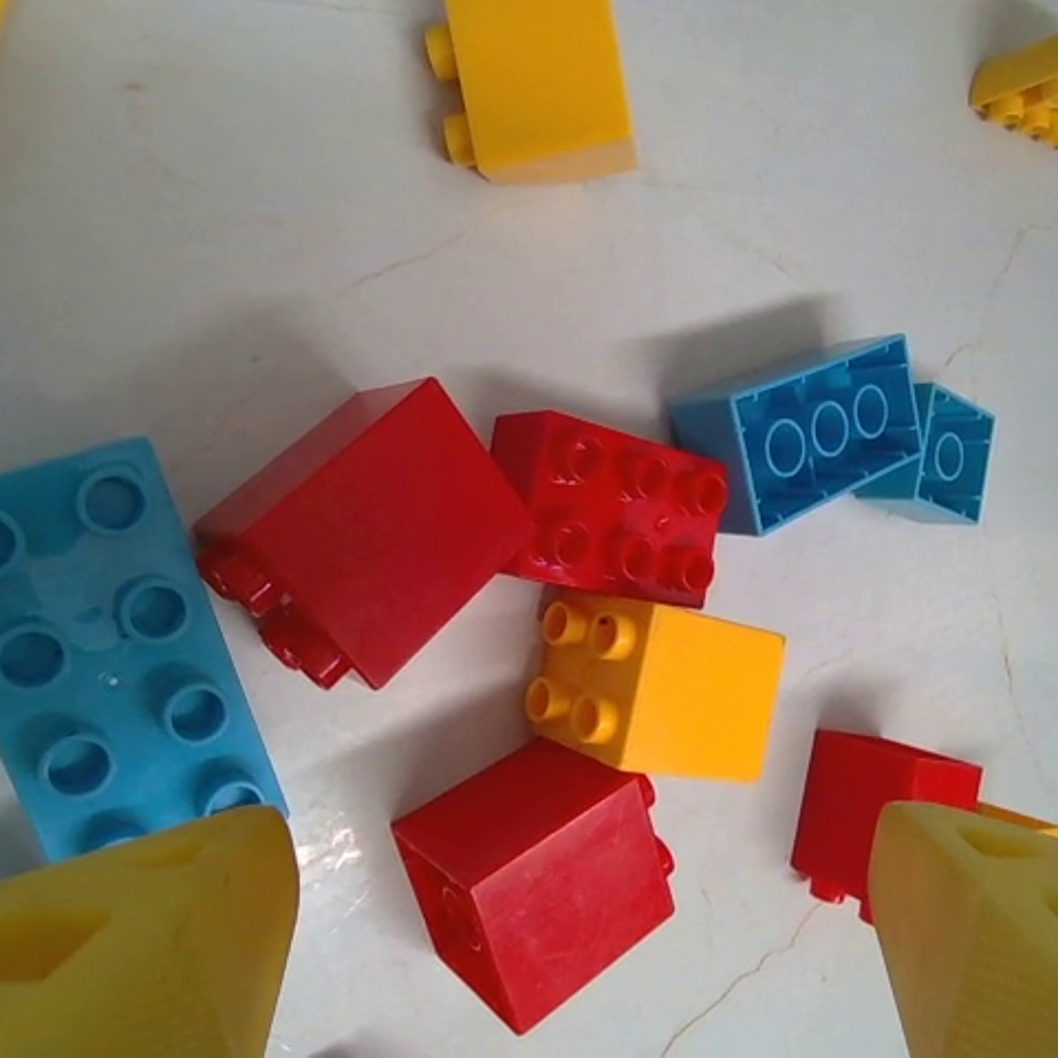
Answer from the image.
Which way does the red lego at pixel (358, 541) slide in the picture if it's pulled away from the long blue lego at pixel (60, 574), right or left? right
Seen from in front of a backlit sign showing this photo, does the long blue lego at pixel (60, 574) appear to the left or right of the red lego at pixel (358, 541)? left
